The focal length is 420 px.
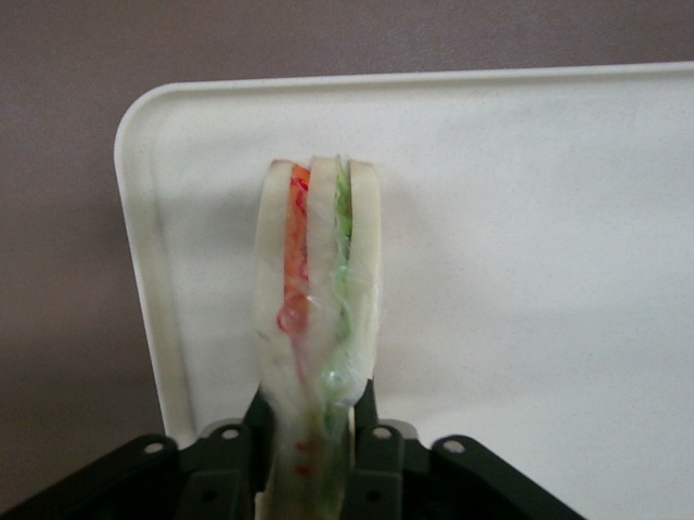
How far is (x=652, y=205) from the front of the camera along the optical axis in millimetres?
194

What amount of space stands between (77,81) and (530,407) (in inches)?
10.88

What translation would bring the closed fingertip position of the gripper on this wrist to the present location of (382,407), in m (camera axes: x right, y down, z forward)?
(0.030, 0.025, 0.065)

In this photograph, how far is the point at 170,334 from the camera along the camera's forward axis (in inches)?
8.68

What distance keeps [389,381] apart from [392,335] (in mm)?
27

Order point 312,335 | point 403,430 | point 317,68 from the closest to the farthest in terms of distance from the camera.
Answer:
point 312,335, point 317,68, point 403,430

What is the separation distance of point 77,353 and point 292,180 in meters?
0.162

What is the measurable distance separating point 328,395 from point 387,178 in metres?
0.108

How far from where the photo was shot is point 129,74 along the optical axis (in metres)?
0.189

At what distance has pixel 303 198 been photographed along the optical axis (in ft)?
0.525

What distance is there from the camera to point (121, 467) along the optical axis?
0.332 ft

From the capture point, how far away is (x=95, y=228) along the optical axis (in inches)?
8.25

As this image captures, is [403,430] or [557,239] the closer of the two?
[557,239]

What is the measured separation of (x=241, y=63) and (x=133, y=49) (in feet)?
0.159

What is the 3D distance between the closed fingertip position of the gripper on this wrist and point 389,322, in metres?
0.065

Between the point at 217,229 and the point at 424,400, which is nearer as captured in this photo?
the point at 217,229

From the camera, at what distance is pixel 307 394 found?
127mm

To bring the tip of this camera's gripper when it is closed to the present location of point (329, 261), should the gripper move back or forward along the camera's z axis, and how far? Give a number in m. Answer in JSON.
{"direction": "back", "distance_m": 0.021}

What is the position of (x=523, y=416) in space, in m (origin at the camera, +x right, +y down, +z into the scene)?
(0.094, 0.082, 0.227)

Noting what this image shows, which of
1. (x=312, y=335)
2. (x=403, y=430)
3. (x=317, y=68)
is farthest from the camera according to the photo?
(x=403, y=430)

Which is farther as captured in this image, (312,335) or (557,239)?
(557,239)

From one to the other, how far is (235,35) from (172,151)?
59 millimetres

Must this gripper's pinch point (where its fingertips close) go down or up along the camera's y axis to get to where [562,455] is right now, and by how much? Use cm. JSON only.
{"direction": "down", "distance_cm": 5.4}

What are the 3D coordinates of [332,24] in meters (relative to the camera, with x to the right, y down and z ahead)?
(-0.008, -0.104, 0.181)

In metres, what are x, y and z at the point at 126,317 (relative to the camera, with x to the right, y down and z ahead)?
(-0.119, 0.028, 0.223)

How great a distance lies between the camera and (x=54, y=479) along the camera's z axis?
255mm

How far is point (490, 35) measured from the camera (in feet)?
0.588
